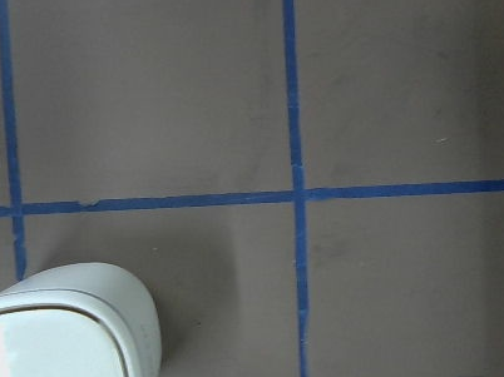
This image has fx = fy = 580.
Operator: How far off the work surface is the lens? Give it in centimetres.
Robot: roughly 48.1 centimeters
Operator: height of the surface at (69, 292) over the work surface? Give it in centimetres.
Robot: roughly 12.3 centimeters
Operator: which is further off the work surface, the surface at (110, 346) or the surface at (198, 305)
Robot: the surface at (110, 346)
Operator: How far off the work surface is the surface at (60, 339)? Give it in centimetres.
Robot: roughly 13.2 centimeters
